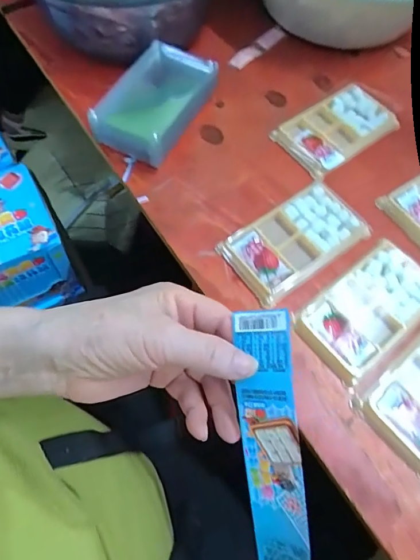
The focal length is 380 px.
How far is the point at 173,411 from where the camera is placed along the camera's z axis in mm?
406

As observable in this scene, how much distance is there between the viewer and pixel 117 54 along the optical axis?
0.465m

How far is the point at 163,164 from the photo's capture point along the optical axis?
41.5 centimetres

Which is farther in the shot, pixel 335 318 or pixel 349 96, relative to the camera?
pixel 349 96

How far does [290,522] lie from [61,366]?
0.159 metres

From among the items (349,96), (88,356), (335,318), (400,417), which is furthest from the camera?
(349,96)

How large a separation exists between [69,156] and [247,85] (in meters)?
0.908

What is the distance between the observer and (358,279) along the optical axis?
1.192 ft

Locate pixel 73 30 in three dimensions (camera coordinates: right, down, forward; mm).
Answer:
(-157, -286, 441)

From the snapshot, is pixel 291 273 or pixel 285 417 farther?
pixel 291 273

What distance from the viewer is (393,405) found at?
0.311m

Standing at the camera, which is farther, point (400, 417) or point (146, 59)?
point (146, 59)

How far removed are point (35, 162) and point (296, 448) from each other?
1326 millimetres

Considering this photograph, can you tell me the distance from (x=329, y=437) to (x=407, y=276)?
0.168 metres

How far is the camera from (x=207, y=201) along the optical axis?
0.405 meters

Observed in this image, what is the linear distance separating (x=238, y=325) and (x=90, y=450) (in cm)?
17.0

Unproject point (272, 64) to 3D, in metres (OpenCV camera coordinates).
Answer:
(0.082, -0.280, 0.500)

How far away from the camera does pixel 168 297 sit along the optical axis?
0.796 feet

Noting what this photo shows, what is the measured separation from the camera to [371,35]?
1.625 ft

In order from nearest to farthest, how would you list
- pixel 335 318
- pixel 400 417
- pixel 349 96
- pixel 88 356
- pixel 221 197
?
pixel 88 356 < pixel 400 417 < pixel 335 318 < pixel 221 197 < pixel 349 96

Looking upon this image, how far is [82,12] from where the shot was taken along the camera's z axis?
0.397 metres

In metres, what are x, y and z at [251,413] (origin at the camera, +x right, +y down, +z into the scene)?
(0.025, 0.081, 0.232)

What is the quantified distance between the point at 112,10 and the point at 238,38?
0.217 m
